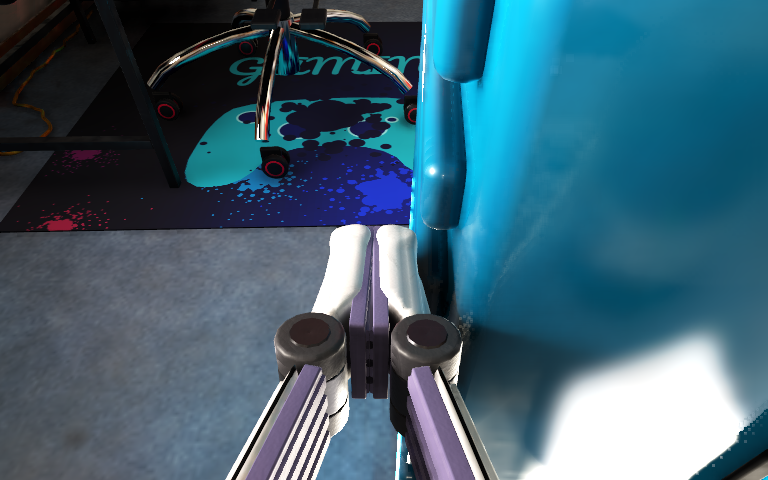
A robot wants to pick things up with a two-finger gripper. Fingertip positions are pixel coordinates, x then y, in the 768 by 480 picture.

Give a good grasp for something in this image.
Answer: [[255, 159], [294, 160]]

